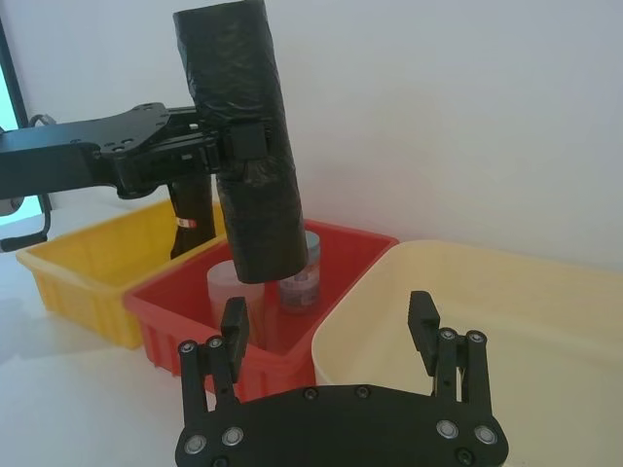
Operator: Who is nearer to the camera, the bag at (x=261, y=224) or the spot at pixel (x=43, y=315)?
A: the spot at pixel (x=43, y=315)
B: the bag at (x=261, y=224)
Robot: B
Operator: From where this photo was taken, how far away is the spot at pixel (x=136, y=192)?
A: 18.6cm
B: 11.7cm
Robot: A
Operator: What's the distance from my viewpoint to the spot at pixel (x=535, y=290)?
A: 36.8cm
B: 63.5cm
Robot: A
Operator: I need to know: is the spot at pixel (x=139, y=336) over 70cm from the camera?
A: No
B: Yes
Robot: A
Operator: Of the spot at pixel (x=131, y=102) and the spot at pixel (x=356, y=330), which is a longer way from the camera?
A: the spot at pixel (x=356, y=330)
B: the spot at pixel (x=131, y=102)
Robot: B
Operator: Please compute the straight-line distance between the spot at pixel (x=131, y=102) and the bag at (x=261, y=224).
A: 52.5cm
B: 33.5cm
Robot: A
